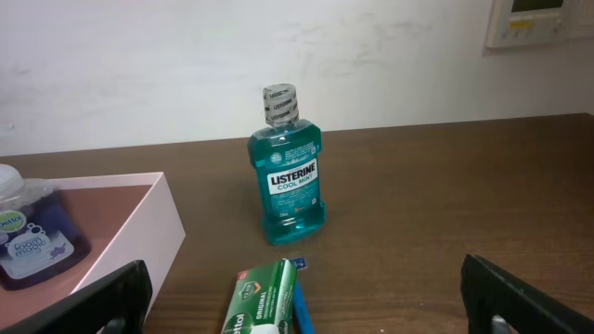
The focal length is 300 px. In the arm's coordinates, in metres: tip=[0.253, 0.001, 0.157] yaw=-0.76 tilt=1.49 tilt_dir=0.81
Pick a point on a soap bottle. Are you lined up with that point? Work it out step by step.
Soap bottle: at (44, 244)
Spot straight below the gripper: below the picture
Offset right in the picture ≈ -0.274 m
Offset up in the picture ≈ 0.166 m
Picture right, in the arm's axes = (cos(yaw), sin(yaw)) = (cos(-0.76), sin(-0.76)) = (0.725, -0.689)
Picture up, in the arm's axes = (-sin(yaw), cos(yaw)) = (0.689, 0.725)
Move = offset right × picture right + offset up × picture up = -0.274 × (0.725, -0.689) + 0.166 × (0.689, 0.725) = (-0.084, 0.309) m
New position = tip + move = (0.253, 0.001) + (-0.084, 0.309) = (0.169, 0.310) m
Length of the move = √((-0.084)² + 0.309²) = 0.320 m
Lined up (within 0.02 m)? 0.320 ≥ 0.02, so no
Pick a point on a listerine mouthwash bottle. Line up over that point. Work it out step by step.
Listerine mouthwash bottle: at (285, 144)
Spot straight below the gripper: below the picture
Offset right in the picture ≈ -0.013 m
Offset up in the picture ≈ 0.197 m
Picture right, in the arm's axes = (cos(yaw), sin(yaw)) = (cos(-0.76), sin(-0.76)) = (0.725, -0.689)
Picture up, in the arm's axes = (-sin(yaw), cos(yaw)) = (0.689, 0.725)
Move = offset right × picture right + offset up × picture up = -0.013 × (0.725, -0.689) + 0.197 × (0.689, 0.725) = (0.126, 0.152) m
New position = tip + move = (0.253, 0.001) + (0.126, 0.152) = (0.379, 0.153) m
Length of the move = √(0.126² + 0.152²) = 0.197 m
Lined up already (within 0.02 m)? 0.197 ≥ 0.02, so no
